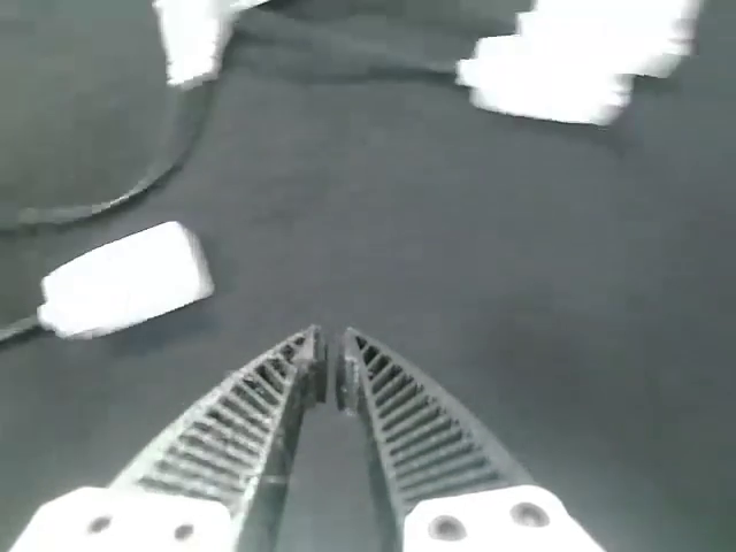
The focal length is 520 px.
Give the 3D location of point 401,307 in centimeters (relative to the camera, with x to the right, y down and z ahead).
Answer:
(1.7, 1.7, 21.7)

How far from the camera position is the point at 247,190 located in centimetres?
22.8

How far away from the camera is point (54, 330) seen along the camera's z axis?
214mm

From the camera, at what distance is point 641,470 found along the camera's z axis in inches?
7.99

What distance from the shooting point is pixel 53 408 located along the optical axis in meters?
0.207

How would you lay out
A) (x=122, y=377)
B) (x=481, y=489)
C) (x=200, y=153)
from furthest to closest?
(x=200, y=153)
(x=122, y=377)
(x=481, y=489)

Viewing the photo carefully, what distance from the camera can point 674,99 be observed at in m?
0.241

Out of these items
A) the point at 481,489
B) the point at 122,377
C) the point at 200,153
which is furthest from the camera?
the point at 200,153

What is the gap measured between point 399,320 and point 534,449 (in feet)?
0.236

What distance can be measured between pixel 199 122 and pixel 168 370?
0.110 m

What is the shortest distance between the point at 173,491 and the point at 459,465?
4.6cm

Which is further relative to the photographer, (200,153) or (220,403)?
(200,153)

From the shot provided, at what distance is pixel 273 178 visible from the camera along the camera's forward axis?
23.0 centimetres

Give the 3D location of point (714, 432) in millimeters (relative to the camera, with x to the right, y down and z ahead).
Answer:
(140, 65, 206)

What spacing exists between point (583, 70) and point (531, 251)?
0.300 ft

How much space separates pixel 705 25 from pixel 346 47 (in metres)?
0.174

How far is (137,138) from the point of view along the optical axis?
0.766ft

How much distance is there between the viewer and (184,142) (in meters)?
0.233

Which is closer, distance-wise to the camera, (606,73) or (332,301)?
(332,301)

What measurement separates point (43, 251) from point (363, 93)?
155 millimetres

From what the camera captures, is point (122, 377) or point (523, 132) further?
point (523, 132)

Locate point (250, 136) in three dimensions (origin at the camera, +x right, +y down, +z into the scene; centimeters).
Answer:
(-5.0, -5.9, 23.4)

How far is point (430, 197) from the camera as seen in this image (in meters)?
0.228
